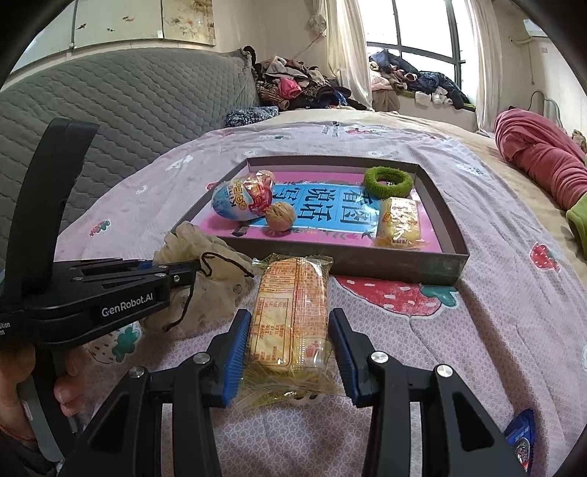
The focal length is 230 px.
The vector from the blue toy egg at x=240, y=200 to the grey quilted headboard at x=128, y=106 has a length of 73.8cm.
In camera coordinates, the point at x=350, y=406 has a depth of 10.5cm.
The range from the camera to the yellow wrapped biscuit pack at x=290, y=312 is 11.1cm.
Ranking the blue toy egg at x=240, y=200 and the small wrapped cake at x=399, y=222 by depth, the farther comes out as the blue toy egg.
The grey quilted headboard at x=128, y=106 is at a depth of 50.0cm.
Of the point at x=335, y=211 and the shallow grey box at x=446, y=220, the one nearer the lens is the shallow grey box at x=446, y=220.
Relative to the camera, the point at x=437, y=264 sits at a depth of 16.2cm.
